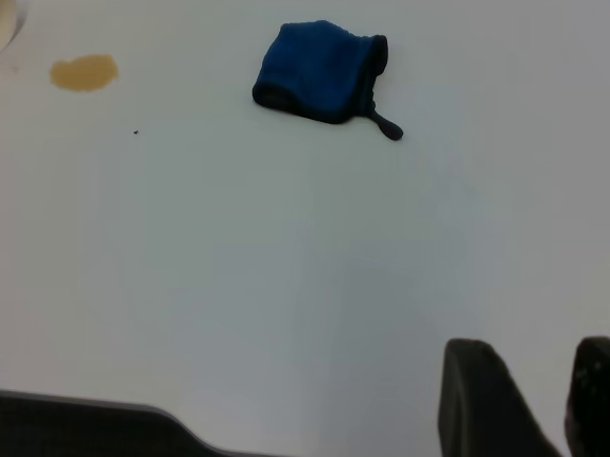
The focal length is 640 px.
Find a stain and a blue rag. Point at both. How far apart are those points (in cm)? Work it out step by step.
Stain: pixel (88, 72), depth ≈ 64.1 cm
Blue rag: pixel (319, 70), depth ≈ 62.5 cm
Offset across the image ≈ 22.7 cm
Depth offset = 64.1 − 62.5 = 1.6 cm
Total distance = √(offset across the image² + depth offset²) = √(22.7² + 1.6²) = 22.8 cm
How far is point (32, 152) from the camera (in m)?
0.587
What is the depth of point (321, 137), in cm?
59.6
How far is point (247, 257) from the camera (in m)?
0.526
